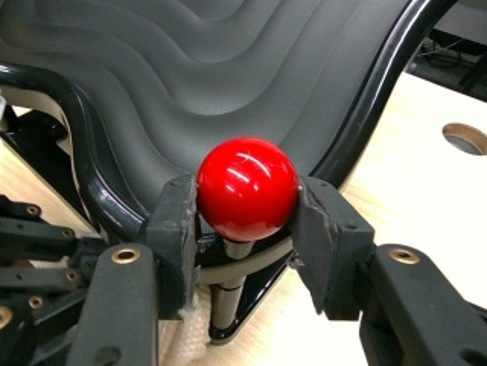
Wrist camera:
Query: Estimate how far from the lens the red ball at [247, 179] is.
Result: 9.0 cm
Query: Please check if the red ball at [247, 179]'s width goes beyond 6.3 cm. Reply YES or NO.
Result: NO
